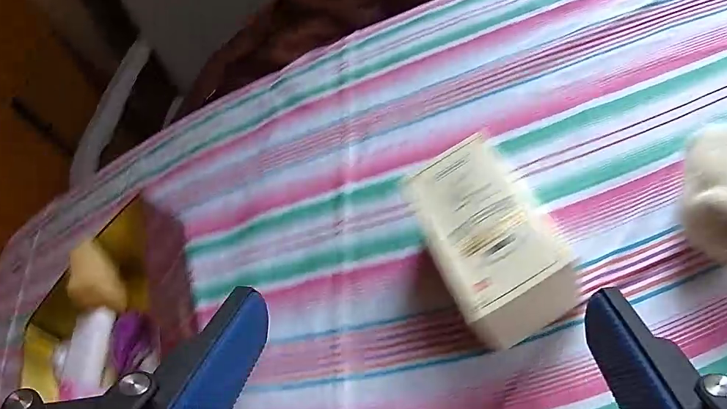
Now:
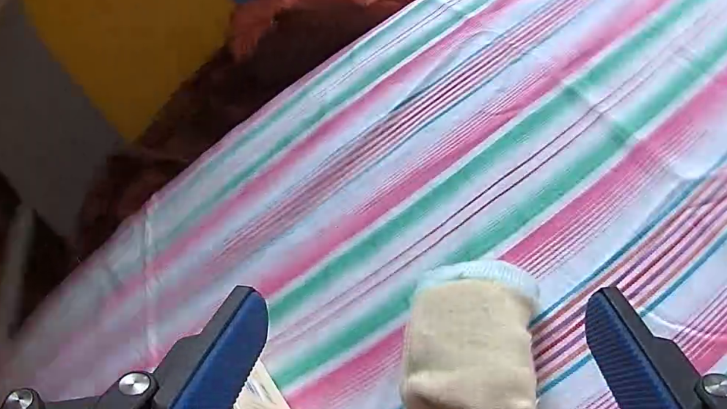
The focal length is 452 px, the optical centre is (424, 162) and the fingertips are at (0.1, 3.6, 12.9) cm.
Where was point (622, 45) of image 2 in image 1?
out of view
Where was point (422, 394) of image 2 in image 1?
[718, 204]
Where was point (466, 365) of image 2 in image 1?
out of view
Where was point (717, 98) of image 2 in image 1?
out of view
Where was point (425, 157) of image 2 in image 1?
[672, 50]
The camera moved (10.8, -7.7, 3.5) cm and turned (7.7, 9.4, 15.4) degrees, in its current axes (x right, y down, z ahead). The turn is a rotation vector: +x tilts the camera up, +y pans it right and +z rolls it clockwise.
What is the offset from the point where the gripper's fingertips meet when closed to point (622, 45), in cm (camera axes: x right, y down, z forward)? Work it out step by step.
In image 1: out of view, so can't triangulate
Estimated depth ≈ 26.7 cm
Right of the camera ≈ 12.9 cm
Down from the camera ≈ -7.7 cm
From the fingertips = (right, down, depth) − fingertips = (12.9, -7.7, 26.7) − (0.1, 3.6, 12.9) = (12.8, -11.3, 13.8) cm
Would the fingertips close on that exact spot? no
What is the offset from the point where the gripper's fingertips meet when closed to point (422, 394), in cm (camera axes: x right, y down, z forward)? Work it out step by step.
In image 1: (718, 204)
Lens distortion: too large to triangulate
Estimated depth ≈ 15.8 cm
Right of the camera ≈ -0.1 cm
Down from the camera ≈ 8.9 cm
From the fingertips = (right, down, depth) − fingertips = (-0.1, 8.9, 15.8) − (0.1, 3.6, 12.9) = (-0.2, 5.3, 2.9) cm
Would the fingertips close on that exact spot? no
